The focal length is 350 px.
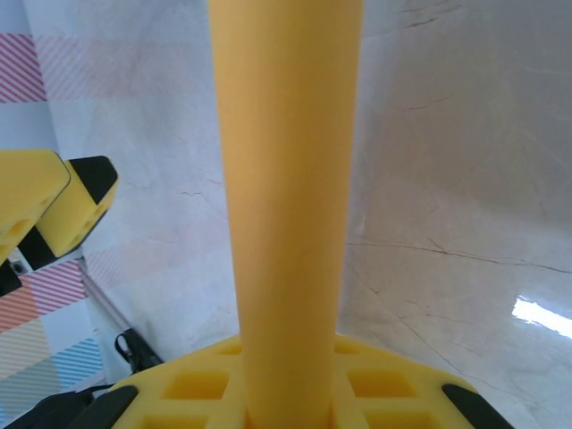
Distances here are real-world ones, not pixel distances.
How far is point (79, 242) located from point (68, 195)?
35mm

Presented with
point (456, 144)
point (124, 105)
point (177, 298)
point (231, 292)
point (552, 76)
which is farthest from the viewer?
point (177, 298)

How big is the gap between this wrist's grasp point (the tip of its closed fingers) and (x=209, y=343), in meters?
0.23

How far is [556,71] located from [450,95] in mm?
28

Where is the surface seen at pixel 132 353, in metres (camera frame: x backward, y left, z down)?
(-0.452, 0.193, 0.178)

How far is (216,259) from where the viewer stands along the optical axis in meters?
0.26

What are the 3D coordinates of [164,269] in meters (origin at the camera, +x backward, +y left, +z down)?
(-0.334, 0.112, 0.051)

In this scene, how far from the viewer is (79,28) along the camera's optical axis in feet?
1.06

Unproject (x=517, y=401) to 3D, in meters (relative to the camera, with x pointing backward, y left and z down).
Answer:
(-0.126, -0.086, 0.067)

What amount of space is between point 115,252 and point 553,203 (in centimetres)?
44.1

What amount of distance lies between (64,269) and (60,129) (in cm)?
25.8

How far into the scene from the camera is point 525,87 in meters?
0.10

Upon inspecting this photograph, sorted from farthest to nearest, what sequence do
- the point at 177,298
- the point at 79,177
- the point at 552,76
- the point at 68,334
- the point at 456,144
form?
the point at 68,334 > the point at 177,298 > the point at 79,177 > the point at 456,144 > the point at 552,76

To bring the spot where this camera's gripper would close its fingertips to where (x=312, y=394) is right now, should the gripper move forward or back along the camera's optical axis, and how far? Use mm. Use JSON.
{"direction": "back", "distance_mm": 41}

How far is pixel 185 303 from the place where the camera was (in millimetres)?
320

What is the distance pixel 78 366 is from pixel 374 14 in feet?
2.54

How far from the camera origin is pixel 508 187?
110mm

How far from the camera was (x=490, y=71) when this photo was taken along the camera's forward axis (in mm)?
105

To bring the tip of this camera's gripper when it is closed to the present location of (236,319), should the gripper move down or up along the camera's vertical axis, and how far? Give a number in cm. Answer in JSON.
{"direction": "down", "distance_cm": 4.2}

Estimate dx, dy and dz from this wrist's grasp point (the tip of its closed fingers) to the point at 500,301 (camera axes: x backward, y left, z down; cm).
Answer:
(-2.9, -7.5, -0.5)

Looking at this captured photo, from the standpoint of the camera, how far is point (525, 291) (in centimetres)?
11.5

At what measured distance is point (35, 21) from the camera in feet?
1.36

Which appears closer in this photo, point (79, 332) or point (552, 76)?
point (552, 76)

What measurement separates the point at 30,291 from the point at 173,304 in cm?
38.6

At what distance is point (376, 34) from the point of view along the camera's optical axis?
12.7cm

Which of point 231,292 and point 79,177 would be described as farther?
point 231,292

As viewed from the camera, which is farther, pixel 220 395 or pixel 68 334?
pixel 68 334
